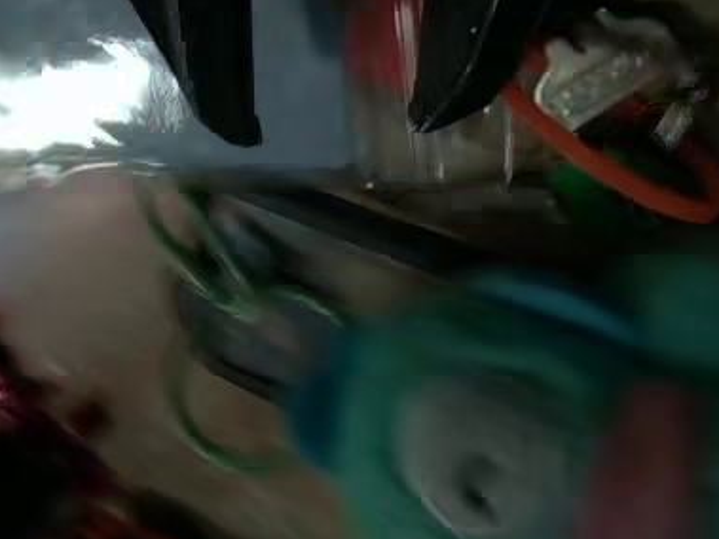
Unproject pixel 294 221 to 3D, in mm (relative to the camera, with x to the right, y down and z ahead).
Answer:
(-15, -11, 174)

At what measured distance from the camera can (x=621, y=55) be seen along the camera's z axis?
0.370ft

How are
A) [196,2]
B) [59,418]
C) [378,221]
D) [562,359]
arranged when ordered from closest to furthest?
[196,2] < [562,359] < [378,221] < [59,418]

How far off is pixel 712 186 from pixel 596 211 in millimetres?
18

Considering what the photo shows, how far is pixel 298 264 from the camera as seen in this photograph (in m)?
0.18

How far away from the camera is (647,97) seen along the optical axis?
0.393 ft

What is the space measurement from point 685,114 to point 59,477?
341 mm

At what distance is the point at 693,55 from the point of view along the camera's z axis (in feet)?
0.40

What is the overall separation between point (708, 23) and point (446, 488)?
0.08 meters

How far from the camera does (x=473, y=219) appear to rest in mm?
153

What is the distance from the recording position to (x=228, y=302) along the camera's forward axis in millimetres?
198

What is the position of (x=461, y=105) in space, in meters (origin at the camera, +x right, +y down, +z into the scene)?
(0.013, -0.020, 0.095)

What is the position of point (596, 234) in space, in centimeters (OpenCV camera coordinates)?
(4.1, -0.6, 13.5)

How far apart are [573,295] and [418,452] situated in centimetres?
3.4

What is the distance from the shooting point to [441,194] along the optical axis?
0.15 metres

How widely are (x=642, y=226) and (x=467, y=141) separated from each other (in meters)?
0.03

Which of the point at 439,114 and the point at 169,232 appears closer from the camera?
the point at 439,114

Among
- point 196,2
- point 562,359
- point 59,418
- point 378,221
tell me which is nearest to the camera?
point 196,2

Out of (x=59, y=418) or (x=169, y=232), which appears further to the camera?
(x=59, y=418)

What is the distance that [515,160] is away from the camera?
136 millimetres

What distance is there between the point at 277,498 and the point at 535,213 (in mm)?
171

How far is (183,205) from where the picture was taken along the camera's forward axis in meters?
0.19
